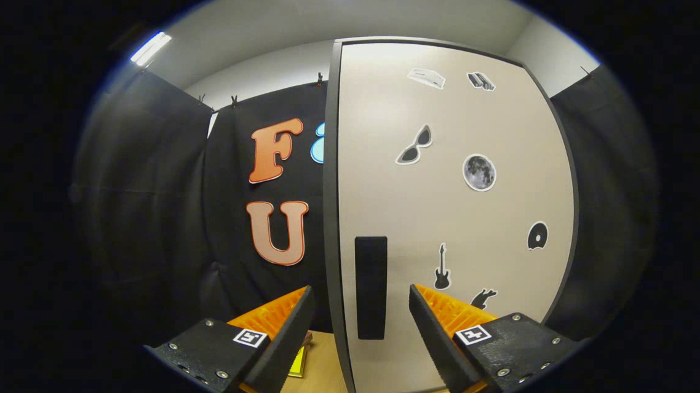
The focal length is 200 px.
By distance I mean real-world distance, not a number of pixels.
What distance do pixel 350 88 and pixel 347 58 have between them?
3.41 inches

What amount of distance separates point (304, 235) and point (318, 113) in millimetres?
579

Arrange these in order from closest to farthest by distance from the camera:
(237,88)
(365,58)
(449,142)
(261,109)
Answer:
(449,142)
(365,58)
(261,109)
(237,88)

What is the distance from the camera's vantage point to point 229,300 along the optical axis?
728mm

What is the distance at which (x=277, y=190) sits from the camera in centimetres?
78.4

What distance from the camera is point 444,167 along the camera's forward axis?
0.21 m

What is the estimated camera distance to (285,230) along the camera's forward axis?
0.76m

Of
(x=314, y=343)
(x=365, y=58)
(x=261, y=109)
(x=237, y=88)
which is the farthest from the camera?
(x=237, y=88)

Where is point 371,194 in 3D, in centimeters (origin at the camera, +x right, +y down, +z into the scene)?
(2.5, -0.2, 22.7)

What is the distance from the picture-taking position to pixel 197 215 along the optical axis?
749 mm

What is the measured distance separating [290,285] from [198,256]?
46.3 cm

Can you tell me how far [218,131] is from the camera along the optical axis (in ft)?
2.88

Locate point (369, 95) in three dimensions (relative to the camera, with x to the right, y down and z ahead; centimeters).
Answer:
(2.4, -15.6, 23.8)

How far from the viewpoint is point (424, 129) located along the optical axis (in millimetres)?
218

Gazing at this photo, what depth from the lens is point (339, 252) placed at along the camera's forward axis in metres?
0.24

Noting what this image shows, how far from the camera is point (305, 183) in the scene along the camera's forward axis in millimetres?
757

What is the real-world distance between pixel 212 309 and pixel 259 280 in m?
0.34

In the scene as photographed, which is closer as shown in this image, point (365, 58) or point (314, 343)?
point (365, 58)

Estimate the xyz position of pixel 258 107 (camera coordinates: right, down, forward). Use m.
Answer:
(-0.475, -0.525, 0.866)

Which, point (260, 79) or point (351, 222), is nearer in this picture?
point (351, 222)

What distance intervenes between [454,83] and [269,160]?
771mm

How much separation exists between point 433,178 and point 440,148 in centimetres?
4.3

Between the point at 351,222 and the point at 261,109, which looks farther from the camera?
the point at 261,109
